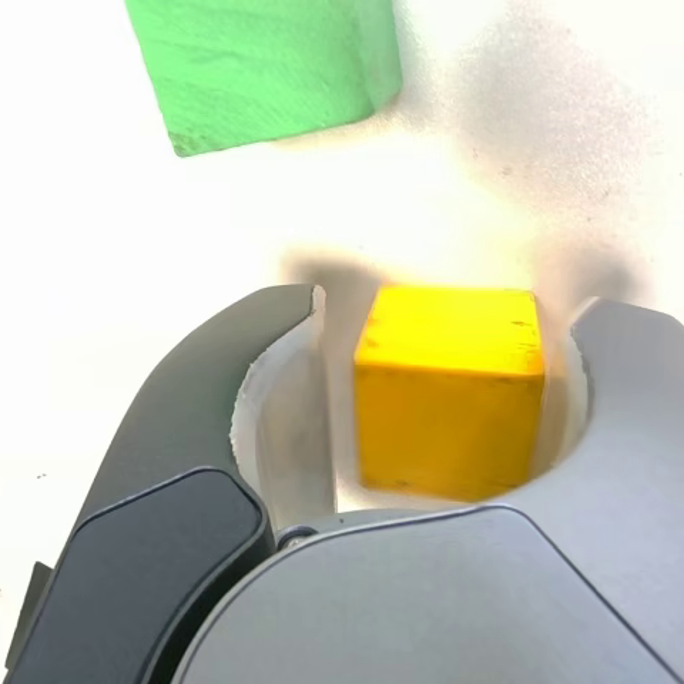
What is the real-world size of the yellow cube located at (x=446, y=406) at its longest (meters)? About 0.054 m.
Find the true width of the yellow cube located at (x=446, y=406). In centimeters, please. About 3.8 cm.
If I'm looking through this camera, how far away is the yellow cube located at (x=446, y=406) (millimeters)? About 116 mm.
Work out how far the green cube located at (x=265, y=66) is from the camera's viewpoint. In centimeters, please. About 9.6 cm.
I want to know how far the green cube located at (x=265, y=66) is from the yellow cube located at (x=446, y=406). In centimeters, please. About 7.4 cm.
